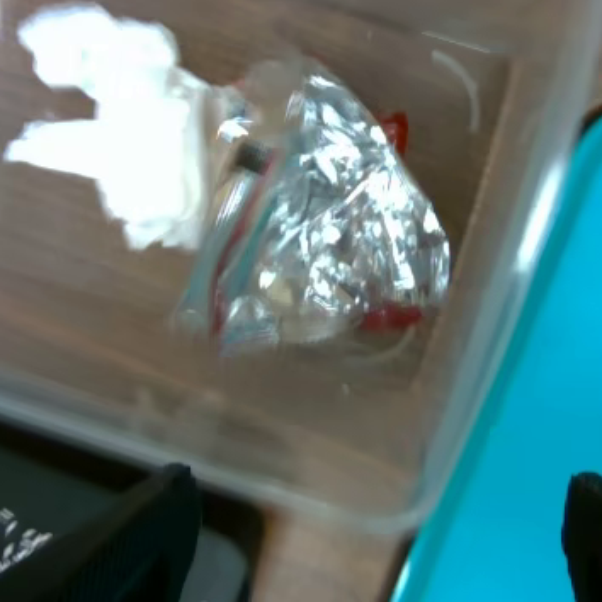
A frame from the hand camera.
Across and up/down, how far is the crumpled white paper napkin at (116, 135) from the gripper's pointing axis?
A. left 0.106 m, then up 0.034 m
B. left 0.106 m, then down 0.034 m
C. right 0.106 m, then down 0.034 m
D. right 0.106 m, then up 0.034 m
A. left 0.106 m, then up 0.034 m
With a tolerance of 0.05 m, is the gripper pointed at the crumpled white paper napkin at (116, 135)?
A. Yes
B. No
B. No
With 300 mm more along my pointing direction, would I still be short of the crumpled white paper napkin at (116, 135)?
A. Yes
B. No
B. No
